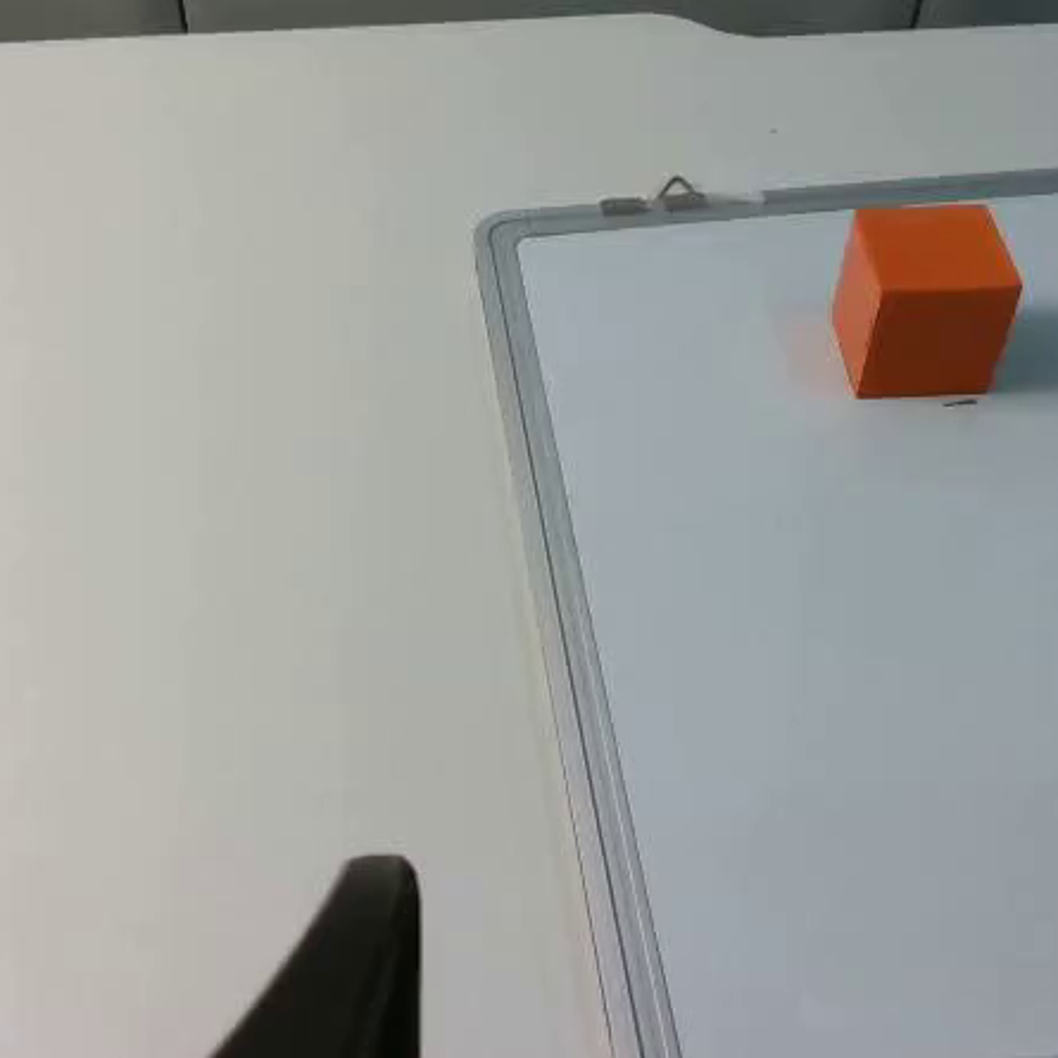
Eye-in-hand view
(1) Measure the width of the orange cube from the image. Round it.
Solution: My estimate is 0.07 metres.
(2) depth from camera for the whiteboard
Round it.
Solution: The whiteboard sits about 0.47 metres away.
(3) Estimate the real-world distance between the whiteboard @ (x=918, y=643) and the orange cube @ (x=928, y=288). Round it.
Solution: About 0.12 metres, straight-line.
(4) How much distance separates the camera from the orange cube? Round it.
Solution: 0.51 metres.
